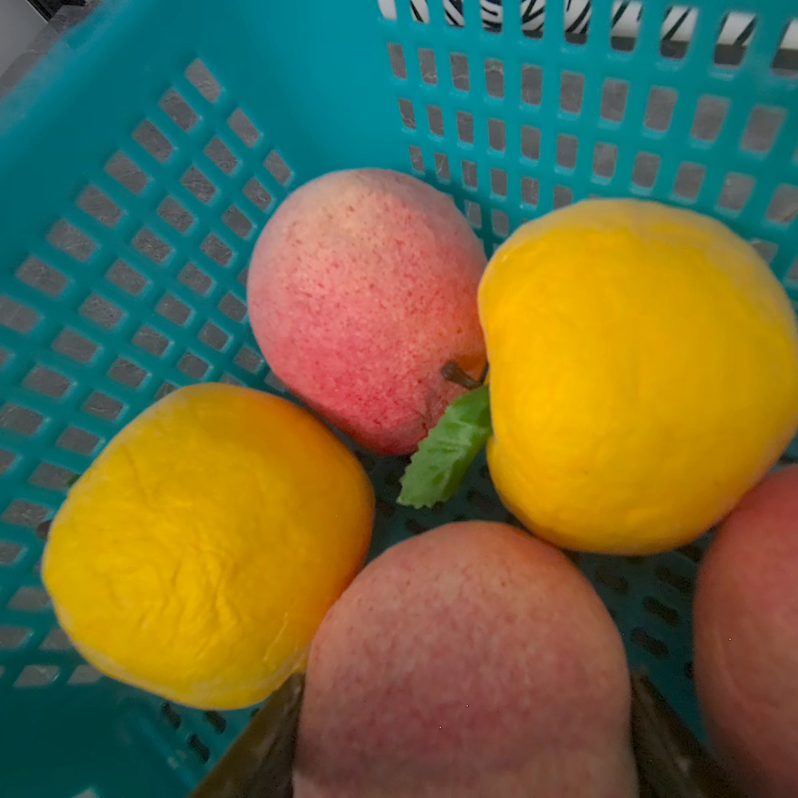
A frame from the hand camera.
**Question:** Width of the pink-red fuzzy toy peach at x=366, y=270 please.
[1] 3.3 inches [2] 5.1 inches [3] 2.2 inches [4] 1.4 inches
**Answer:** [3] 2.2 inches

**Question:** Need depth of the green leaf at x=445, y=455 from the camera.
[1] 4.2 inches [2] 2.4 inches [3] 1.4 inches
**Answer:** [1] 4.2 inches

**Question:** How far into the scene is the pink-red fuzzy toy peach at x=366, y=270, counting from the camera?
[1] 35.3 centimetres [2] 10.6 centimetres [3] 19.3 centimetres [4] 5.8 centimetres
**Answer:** [2] 10.6 centimetres

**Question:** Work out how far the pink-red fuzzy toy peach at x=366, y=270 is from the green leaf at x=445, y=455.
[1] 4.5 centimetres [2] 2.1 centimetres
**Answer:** [1] 4.5 centimetres

